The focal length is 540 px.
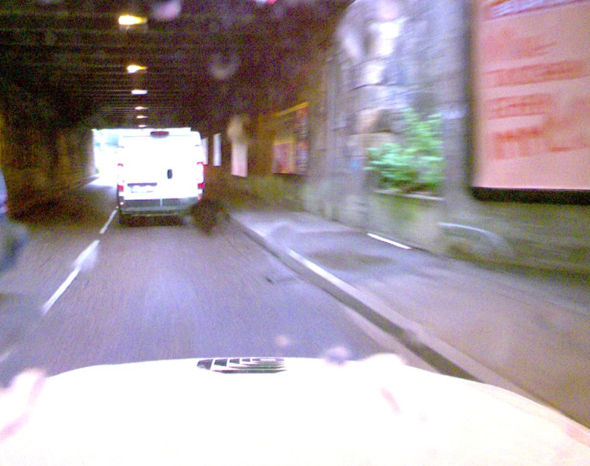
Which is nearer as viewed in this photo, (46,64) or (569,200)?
(569,200)

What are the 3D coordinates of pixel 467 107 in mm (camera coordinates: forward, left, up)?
(7033, -2173, 1612)

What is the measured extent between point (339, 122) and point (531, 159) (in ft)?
16.5

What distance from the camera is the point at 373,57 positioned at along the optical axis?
9764mm

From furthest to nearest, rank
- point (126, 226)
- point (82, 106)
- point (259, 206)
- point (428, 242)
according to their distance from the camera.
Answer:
point (82, 106) > point (259, 206) > point (126, 226) > point (428, 242)

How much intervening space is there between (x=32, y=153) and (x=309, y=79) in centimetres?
1361

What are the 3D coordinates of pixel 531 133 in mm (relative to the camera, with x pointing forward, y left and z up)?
(6646, -2762, 1196)

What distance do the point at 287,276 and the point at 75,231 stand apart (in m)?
6.43

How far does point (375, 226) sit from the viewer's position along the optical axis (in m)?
9.62

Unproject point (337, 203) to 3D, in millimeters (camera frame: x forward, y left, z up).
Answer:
(11419, -833, 644)

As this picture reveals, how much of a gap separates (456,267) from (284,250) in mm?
2515

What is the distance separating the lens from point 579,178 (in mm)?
6387

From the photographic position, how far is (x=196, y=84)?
2135 centimetres

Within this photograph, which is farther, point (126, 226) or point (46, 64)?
point (46, 64)

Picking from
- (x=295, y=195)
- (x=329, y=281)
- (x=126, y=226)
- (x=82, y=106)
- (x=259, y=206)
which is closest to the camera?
(x=329, y=281)

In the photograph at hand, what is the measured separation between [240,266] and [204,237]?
356 centimetres

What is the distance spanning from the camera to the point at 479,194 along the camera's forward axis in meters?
7.07

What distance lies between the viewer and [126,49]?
13.7m

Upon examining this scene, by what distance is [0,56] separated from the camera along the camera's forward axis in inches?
547

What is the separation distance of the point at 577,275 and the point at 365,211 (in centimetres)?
403

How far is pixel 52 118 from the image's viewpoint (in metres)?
25.6

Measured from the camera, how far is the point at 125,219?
11838mm

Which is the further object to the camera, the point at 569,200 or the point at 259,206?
the point at 259,206
